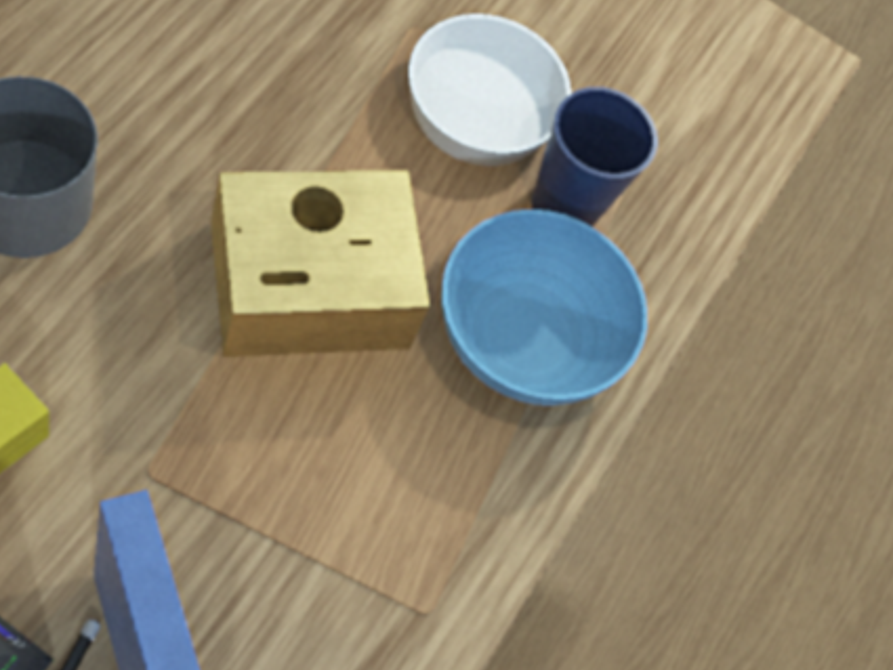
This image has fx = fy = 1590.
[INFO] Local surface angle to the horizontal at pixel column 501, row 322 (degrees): 0°
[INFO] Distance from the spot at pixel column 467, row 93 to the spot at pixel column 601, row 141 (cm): 12.2 cm
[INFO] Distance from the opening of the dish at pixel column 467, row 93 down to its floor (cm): 2.7 cm
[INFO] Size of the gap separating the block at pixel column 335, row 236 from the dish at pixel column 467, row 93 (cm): 6.9 cm
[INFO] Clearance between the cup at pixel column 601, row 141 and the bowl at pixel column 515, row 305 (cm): 1.3 cm
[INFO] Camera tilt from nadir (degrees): 29°
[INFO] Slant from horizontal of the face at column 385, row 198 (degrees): 0°
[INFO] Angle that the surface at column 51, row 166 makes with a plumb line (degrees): 90°
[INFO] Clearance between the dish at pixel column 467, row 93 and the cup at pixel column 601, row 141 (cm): 1.2 cm
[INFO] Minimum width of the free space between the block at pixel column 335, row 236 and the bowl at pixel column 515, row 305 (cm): 1.4 cm
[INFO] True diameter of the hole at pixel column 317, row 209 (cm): 3.8 cm
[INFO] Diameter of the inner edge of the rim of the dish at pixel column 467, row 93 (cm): 12.3 cm
